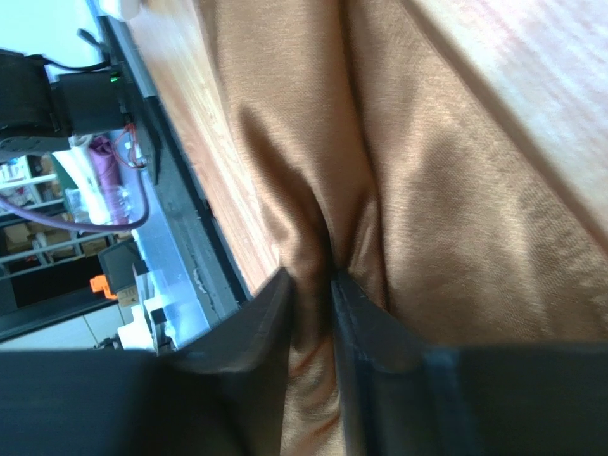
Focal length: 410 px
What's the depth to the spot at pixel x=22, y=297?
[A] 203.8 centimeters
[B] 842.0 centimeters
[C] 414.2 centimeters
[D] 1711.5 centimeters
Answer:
C
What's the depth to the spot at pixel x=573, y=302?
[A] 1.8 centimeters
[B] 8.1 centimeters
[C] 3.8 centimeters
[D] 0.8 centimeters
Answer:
B
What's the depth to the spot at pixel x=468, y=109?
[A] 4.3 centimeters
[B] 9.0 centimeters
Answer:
B
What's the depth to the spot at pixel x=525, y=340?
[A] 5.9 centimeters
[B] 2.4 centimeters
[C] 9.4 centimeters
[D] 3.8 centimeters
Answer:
C
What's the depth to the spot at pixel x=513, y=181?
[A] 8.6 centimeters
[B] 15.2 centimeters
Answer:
A
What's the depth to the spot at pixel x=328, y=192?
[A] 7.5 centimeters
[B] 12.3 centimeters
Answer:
B
